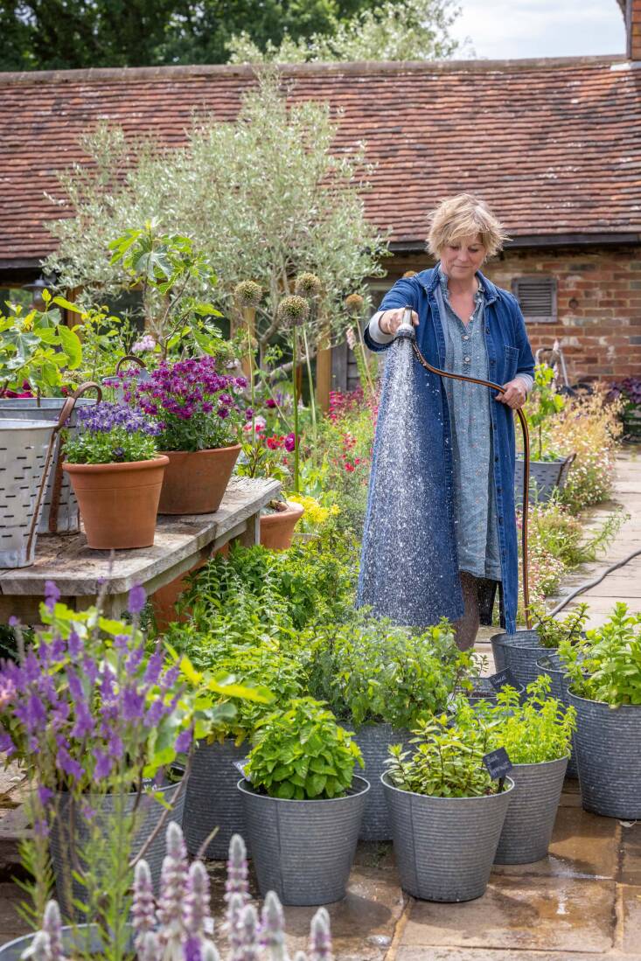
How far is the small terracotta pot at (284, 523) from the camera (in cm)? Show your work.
Opposite edges: (281, 503), (281, 551)
True size: about 23.4 cm
Size in pixels = 551 - 503 = 48 px
Focal length: about 1190 px
Distance = focal length * true size / size in pixels = 1190 * 23.4 / 48 = 580.1 cm
